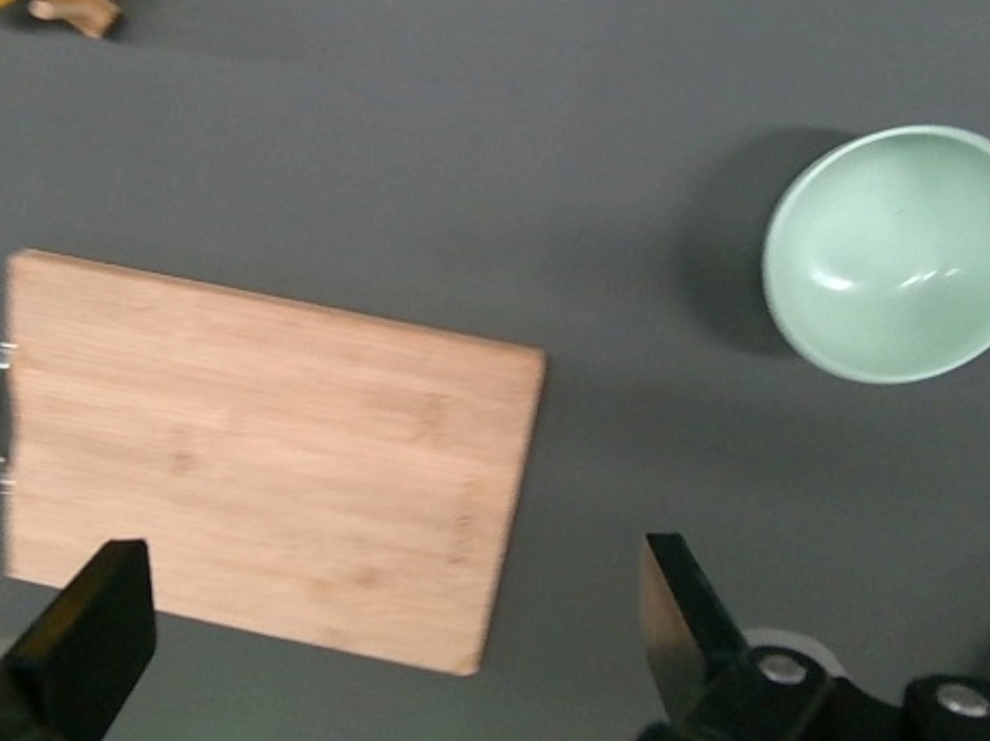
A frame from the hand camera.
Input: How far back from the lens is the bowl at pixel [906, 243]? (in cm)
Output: 46 cm
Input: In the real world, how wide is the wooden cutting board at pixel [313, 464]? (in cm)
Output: 33 cm
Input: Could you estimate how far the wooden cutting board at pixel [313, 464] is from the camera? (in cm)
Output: 53 cm
